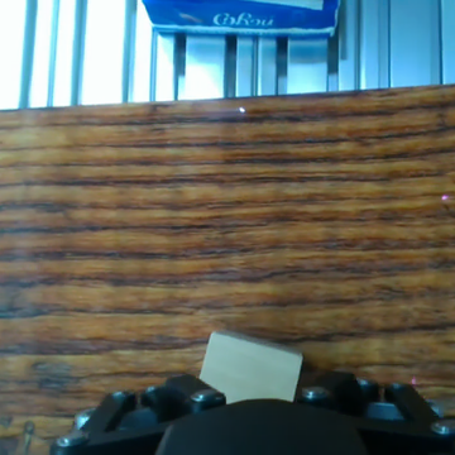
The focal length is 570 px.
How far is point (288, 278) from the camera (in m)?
0.423
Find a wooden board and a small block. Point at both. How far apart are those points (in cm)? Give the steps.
Wooden board: pixel (369, 228), depth ~ 42.6 cm
Small block: pixel (250, 370), depth ~ 35.8 cm
Gap in the image plane ~ 12.4 cm
Depth gap = 42.6 - 35.8 = 6.8 cm
Distance = sqrt(gap in the image plane**2 + depth gap**2) = sqrt(12.4**2 + 6.8**2) = 14.1 cm
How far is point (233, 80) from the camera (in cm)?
44.6
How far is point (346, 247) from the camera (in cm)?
42.5
